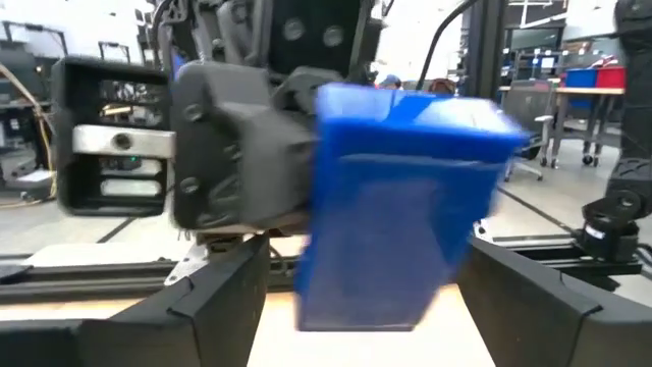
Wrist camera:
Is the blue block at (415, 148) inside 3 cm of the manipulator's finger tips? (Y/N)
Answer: N
